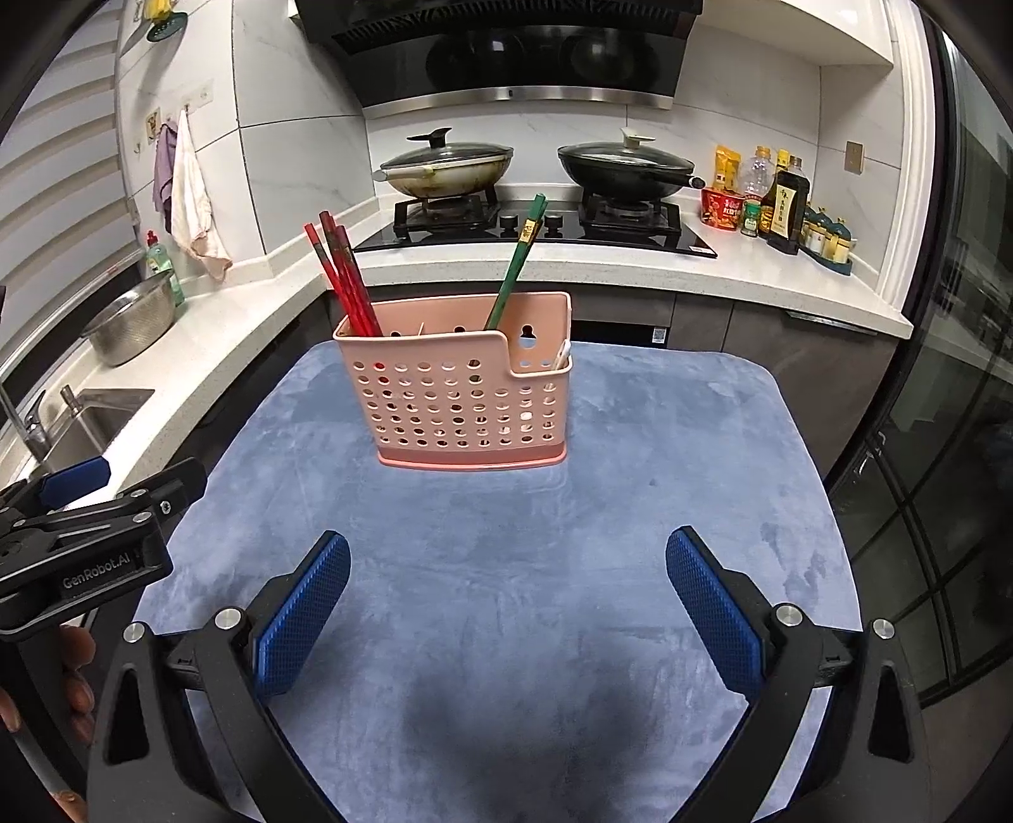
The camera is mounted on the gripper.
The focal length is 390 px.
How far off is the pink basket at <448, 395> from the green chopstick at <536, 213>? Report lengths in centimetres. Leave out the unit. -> 15.7
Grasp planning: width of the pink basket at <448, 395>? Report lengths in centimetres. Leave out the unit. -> 17.6
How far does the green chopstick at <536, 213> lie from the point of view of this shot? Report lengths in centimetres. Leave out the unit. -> 25.4
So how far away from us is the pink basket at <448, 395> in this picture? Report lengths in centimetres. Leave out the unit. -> 31.0
